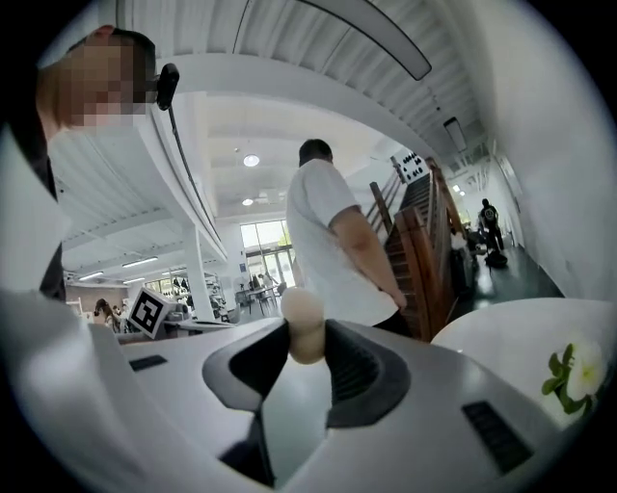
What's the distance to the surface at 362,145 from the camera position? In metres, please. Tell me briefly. 5.11 m, roughly.
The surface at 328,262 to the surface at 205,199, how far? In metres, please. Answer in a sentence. My estimate is 6.48 m.
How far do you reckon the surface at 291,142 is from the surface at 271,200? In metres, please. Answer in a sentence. It comes to 3.01 m.
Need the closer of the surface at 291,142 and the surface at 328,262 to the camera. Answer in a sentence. The surface at 328,262 sits closer.
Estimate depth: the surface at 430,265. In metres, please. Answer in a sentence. It's about 0.79 m away.
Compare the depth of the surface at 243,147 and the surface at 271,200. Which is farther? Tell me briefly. the surface at 271,200
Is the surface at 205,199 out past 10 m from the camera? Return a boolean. False
